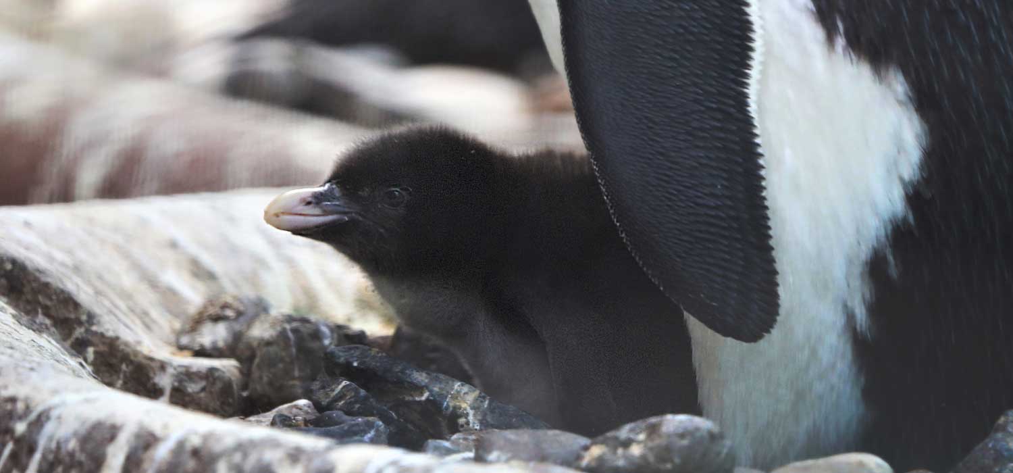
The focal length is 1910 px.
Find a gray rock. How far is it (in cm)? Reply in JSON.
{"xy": [423, 394], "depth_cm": 64.9}
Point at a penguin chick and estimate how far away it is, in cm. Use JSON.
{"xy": [504, 274], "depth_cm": 69.6}
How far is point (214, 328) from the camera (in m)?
0.813
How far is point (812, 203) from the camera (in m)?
0.629
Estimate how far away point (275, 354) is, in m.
0.755
